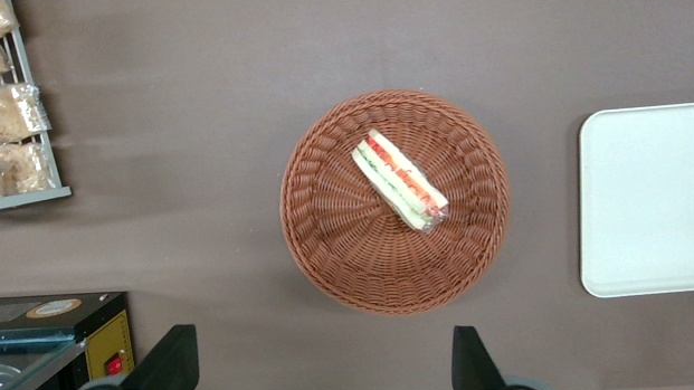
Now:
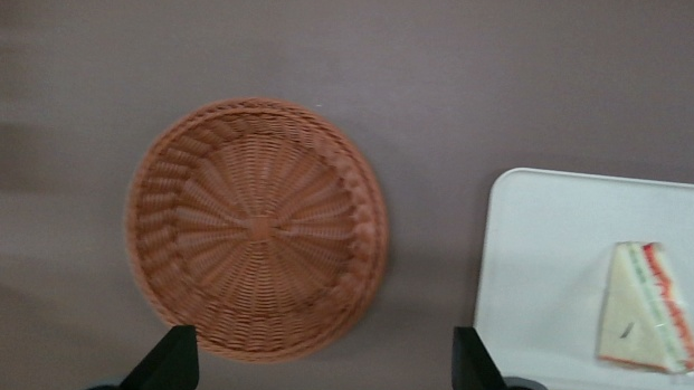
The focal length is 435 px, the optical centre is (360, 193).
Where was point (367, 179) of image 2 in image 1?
[485, 142]
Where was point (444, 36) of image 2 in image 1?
[520, 8]
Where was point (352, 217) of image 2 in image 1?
[468, 177]
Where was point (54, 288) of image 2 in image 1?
[213, 289]
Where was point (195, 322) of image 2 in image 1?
[352, 291]
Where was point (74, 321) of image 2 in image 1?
[236, 313]
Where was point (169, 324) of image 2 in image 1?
[333, 297]
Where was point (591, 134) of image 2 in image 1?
[656, 71]
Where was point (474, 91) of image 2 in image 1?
[552, 51]
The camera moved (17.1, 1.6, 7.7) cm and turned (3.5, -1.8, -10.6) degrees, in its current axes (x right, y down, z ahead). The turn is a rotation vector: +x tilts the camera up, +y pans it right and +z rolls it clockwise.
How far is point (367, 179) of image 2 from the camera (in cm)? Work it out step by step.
In image 1: (485, 142)
Lens distortion: small
Corrected for the turn = (485, 142) rotated by (-3.5, 1.8, 10.6) degrees = (504, 193)
Disparity in x = 504 - 367 = 137 px
Pixels from centre = 504 - 360 = 144 px
Depth = (focal length * move right - pixels from centre * move ahead) / disparity = (435 * 17.1 - 144 * 7.7) / 137 = (7438.5 - 1108.8) / 137 = 6329.7 / 137 = 46.2 cm
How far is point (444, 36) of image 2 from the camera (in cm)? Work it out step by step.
In image 1: (520, 8)
Lens distortion: small
Corrected for the turn = (520, 8) rotated by (-3.5, 1.8, 10.6) degrees = (561, 69)
Disparity in x = 561 - 444 = 117 px
Pixels from centre = 561 - 360 = 201 px
Depth = (focal length * move right - pixels from centre * move ahead) / disparity = (435 * 17.1 - 201 * 7.7) / 117 = (7438.5 - 1547.7) / 117 = 5890.8 / 117 = 50.3 cm
